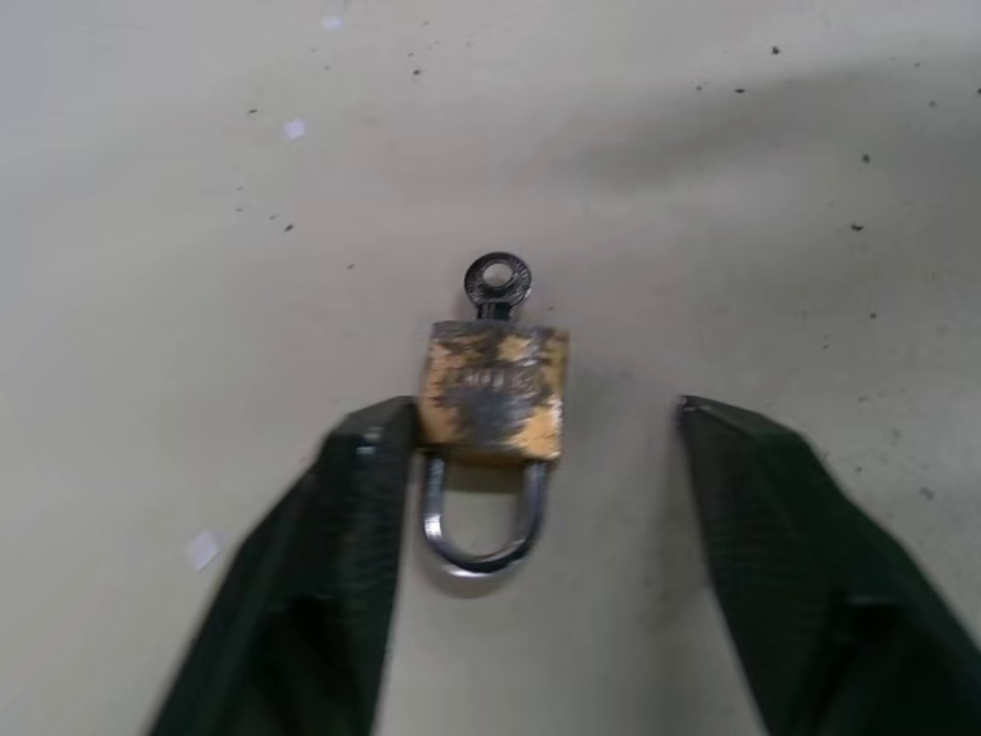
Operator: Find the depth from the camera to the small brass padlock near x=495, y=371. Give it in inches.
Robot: about 4.2 inches
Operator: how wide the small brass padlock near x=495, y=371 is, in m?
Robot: about 0.024 metres
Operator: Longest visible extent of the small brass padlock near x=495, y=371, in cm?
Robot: about 5.6 centimetres
